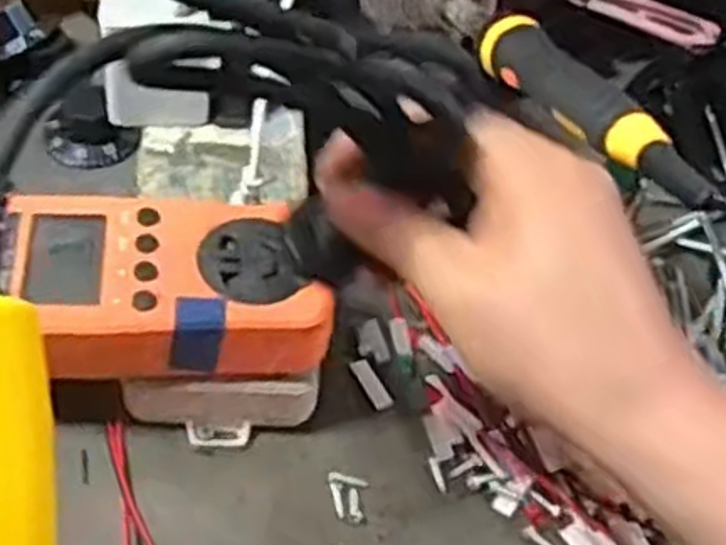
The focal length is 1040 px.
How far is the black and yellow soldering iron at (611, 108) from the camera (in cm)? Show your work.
Edges: (485, 28), (723, 199)
Actual size parallel to the image plane: about 9.8 cm
Size in pixels = sqrt((723 - 485)^2 + (199 - 28)^2) = 293 px
Distance = focal length * actual size / size in pixels = 1040 * 9.8 / 293 = 34.8 cm
